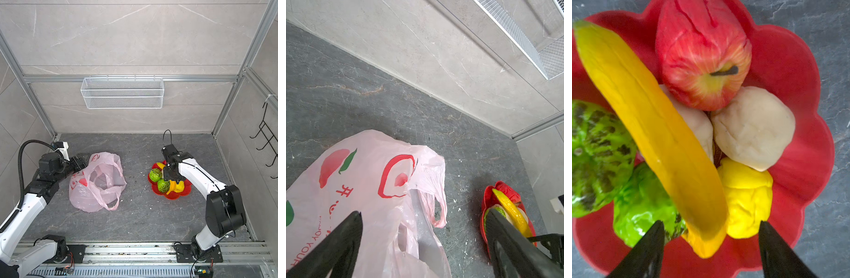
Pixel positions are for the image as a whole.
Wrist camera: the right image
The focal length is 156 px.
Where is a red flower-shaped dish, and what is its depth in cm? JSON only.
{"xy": [800, 96], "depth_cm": 14.7}
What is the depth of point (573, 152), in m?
0.094
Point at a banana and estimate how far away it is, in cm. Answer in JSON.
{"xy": [648, 125], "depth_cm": 8.3}
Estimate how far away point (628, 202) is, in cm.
11.6
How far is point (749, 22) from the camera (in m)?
0.123
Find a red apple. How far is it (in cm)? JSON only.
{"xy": [702, 52], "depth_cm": 8.8}
